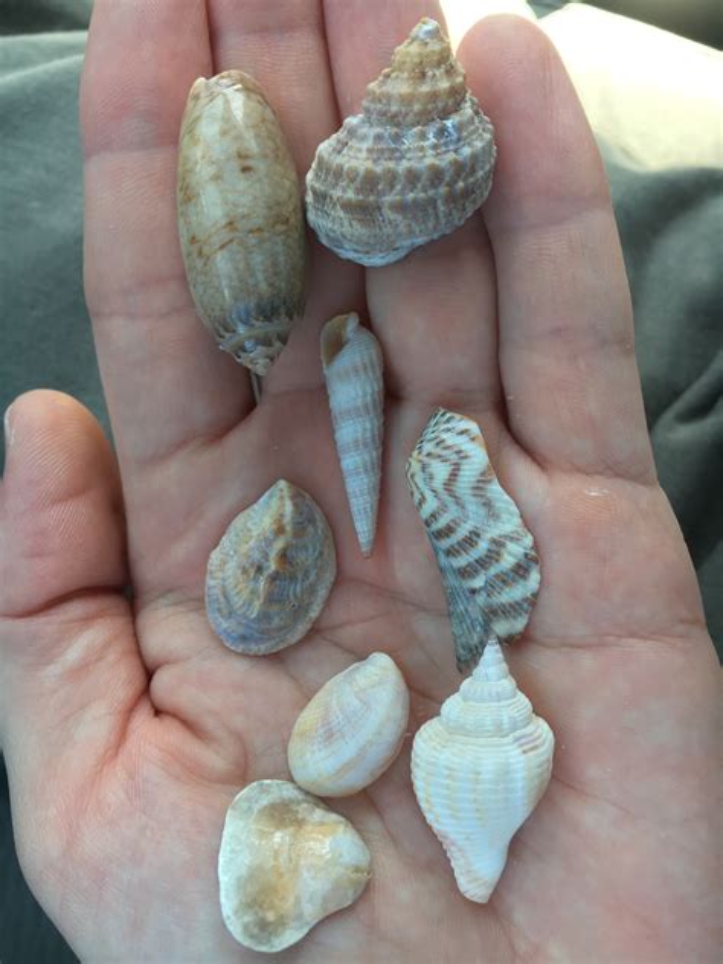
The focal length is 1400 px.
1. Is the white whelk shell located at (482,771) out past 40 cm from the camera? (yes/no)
no
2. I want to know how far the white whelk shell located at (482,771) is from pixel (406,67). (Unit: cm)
Straight line: 10.5 cm.
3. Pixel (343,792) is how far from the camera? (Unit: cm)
21.3 cm.
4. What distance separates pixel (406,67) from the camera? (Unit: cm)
It's about 20.9 cm away.
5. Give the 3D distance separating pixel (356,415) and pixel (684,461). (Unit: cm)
Looks like 8.2 cm.
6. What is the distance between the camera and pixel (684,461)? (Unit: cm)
The depth is 27.3 cm.
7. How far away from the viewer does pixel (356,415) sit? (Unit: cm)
Somewhere near 22.2 cm.
